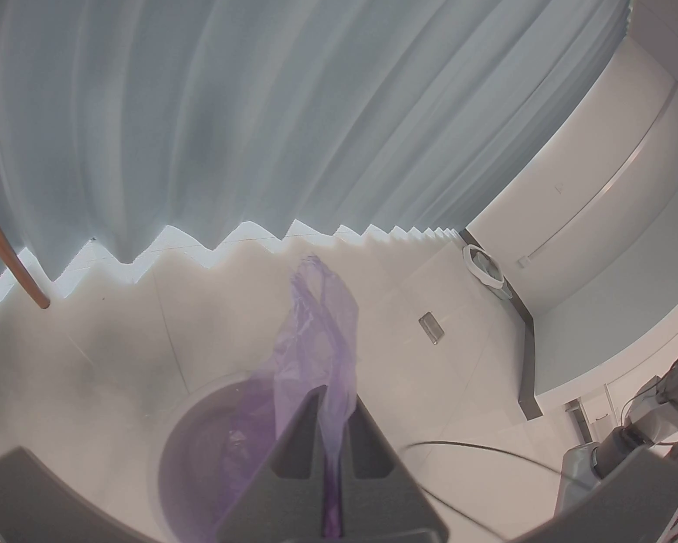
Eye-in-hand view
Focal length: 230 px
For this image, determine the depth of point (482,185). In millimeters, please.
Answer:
It's 1249 millimeters away.
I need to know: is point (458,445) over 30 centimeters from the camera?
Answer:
yes
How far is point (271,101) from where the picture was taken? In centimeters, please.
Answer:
I'd say 37 centimeters.
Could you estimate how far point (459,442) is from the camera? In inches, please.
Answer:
Roughly 23 inches from the viewpoint.
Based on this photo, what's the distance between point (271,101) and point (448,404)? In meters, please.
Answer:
Close to 0.97 meters.
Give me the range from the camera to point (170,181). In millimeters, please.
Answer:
Estimated at 381 millimeters.
